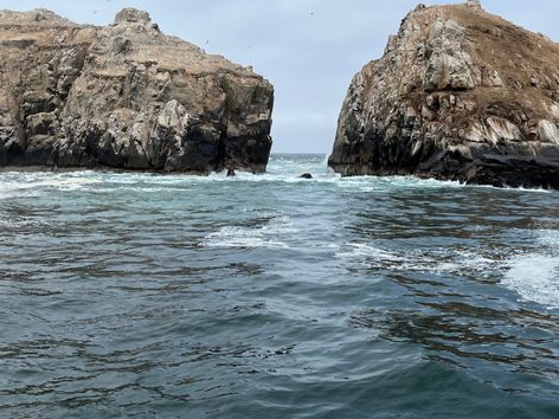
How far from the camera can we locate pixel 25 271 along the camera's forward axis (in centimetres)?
1420

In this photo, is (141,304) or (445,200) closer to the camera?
(141,304)

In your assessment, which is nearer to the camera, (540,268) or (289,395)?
(289,395)

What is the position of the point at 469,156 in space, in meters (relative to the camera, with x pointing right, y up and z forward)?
(15.68, 4.35, 47.94)

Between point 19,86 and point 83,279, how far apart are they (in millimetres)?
57642

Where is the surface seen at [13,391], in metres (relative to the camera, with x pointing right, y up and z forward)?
(-3.26, -2.23, 7.46)

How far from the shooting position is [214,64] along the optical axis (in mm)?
66458

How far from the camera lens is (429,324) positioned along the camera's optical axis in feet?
33.2

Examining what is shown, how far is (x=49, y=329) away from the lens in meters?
9.90

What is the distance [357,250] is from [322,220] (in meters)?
6.90

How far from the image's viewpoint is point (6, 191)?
35.6m

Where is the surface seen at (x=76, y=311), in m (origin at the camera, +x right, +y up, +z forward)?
(-3.66, -1.85, 10.90)

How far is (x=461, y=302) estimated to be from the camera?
37.6ft

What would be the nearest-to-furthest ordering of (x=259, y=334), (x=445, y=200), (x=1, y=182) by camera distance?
(x=259, y=334), (x=445, y=200), (x=1, y=182)

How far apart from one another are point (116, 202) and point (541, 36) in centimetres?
5688

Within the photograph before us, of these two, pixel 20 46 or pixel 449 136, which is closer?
pixel 449 136

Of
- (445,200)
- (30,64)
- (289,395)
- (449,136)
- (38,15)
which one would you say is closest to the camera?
(289,395)

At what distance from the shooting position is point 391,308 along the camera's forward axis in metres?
11.1

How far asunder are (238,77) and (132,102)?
1237 centimetres

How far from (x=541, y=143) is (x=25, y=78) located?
52.5m

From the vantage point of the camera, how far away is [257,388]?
24.9 feet

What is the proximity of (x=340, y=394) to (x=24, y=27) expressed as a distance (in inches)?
2950

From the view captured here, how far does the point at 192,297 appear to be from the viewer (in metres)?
11.9
